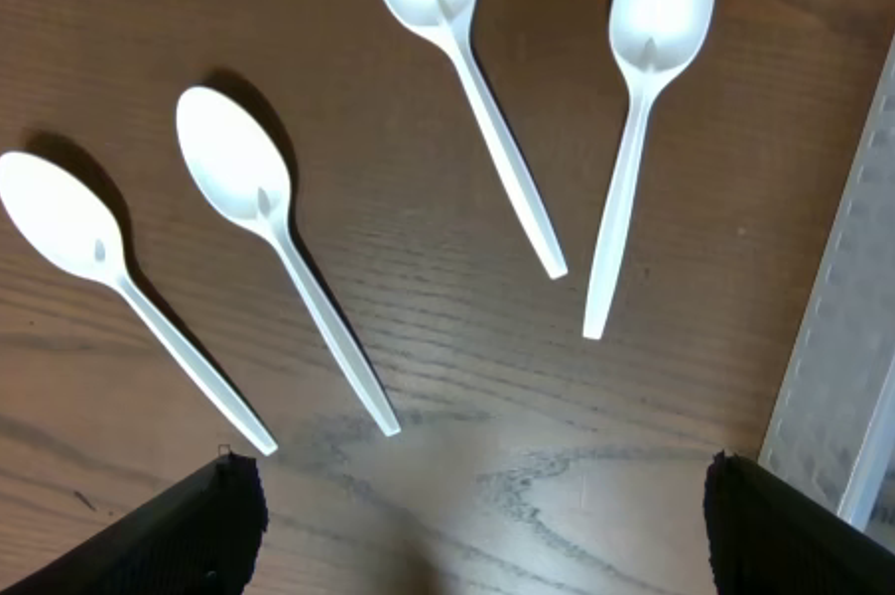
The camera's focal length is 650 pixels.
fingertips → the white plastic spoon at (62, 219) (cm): 25.4
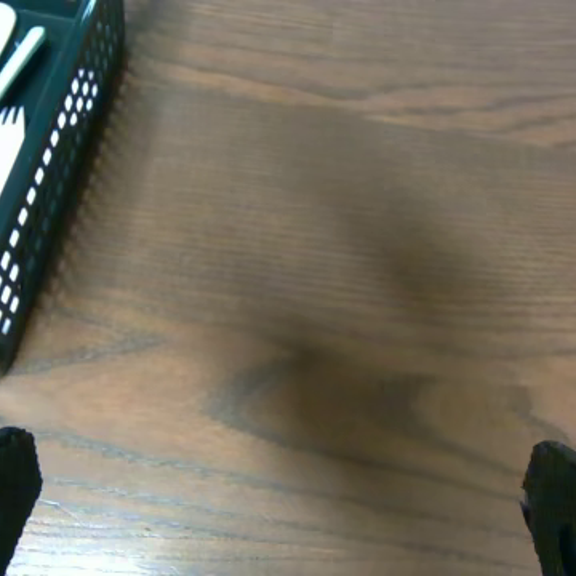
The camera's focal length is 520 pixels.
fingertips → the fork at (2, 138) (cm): 31.1
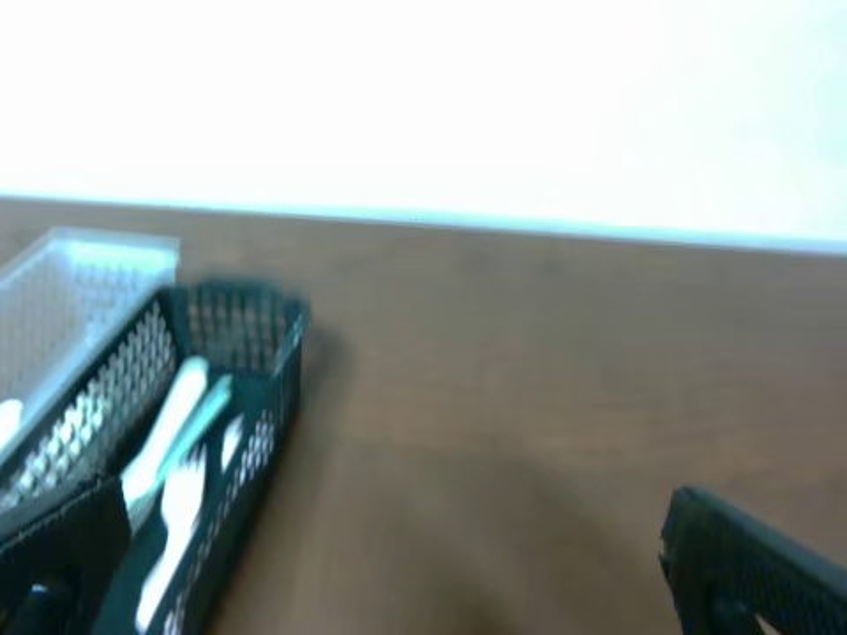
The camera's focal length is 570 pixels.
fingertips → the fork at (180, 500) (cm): 32.2
